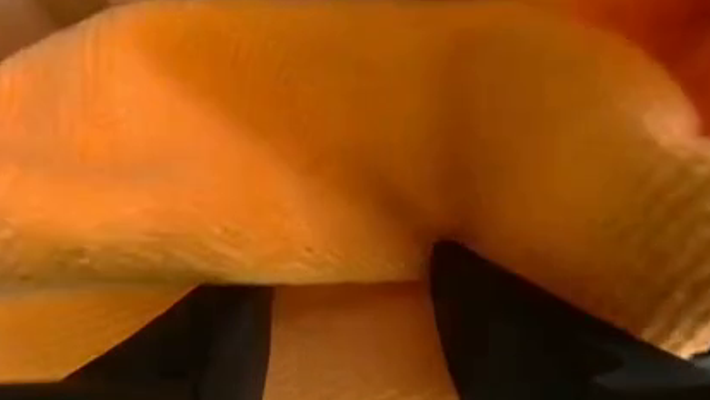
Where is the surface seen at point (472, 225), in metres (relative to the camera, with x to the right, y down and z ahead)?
(0.021, 0.004, 0.103)

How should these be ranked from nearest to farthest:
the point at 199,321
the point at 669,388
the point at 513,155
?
1. the point at 669,388
2. the point at 199,321
3. the point at 513,155

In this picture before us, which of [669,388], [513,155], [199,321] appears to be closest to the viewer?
[669,388]

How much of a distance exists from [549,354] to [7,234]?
0.07 m

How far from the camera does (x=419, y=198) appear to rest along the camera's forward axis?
4.06 inches

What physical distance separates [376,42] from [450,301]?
0.156ft

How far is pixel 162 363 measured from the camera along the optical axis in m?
0.06

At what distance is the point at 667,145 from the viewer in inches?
3.43

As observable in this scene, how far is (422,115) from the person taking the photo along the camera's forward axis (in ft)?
0.33

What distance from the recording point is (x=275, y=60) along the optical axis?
0.10m

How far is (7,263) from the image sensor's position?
7.8cm

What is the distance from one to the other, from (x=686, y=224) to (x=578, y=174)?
0.02 m

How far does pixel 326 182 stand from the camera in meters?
0.10

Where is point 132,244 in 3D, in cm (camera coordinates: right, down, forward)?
(-3.4, 0.7, 8.2)

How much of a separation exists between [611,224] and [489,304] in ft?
0.08

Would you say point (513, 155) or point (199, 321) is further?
point (513, 155)

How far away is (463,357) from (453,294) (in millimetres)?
10

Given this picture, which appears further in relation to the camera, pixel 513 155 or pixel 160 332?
pixel 513 155

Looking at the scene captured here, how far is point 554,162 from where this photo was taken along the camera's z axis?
9.4cm

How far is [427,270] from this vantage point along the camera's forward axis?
4.25 inches

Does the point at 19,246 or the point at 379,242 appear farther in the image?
the point at 379,242

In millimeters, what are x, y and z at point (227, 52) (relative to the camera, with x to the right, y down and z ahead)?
(-23, -26, 97)

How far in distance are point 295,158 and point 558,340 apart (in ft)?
0.17
